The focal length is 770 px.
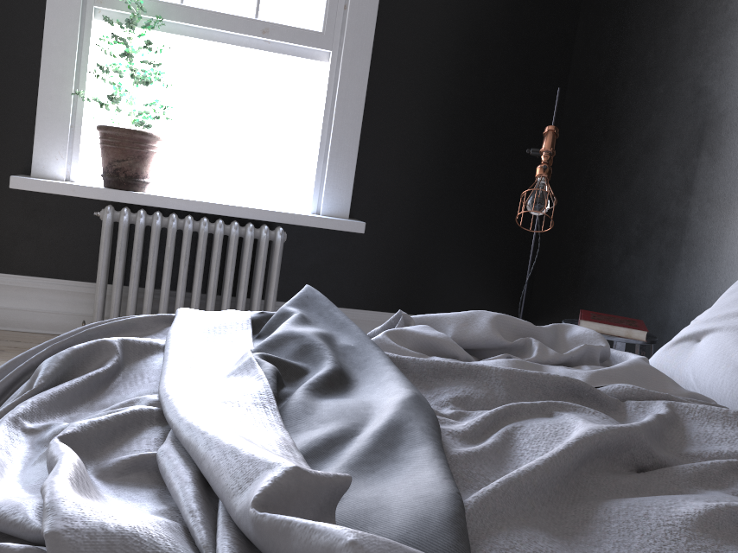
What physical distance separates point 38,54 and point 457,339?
3.34 meters

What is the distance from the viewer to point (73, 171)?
14.4ft

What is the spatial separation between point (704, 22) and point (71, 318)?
384cm

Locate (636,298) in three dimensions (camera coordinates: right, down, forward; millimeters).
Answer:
(1440, 119, 4113)

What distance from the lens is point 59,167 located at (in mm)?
4340

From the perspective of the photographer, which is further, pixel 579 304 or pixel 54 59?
pixel 579 304

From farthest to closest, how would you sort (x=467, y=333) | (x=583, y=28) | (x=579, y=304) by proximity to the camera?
(x=583, y=28) → (x=579, y=304) → (x=467, y=333)

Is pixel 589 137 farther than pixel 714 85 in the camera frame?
Yes

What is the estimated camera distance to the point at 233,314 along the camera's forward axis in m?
2.22

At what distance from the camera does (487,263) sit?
5.19 metres

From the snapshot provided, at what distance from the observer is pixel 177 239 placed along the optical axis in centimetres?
469

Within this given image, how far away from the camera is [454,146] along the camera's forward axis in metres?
5.01

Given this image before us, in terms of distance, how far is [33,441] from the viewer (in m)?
1.36

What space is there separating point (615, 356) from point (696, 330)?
37cm

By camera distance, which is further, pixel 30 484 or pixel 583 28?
pixel 583 28

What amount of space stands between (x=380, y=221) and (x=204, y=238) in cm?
119

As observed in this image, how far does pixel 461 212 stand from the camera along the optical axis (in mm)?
5090

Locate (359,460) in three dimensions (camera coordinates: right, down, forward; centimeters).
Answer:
(-1, 29, 120)

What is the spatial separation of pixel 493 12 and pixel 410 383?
3918 mm

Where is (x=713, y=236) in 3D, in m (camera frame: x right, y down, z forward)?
(1.61, -0.19, 3.58)

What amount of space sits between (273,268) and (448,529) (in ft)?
11.8

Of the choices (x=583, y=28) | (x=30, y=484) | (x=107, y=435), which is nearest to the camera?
(x=30, y=484)

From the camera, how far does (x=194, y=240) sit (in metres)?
4.71
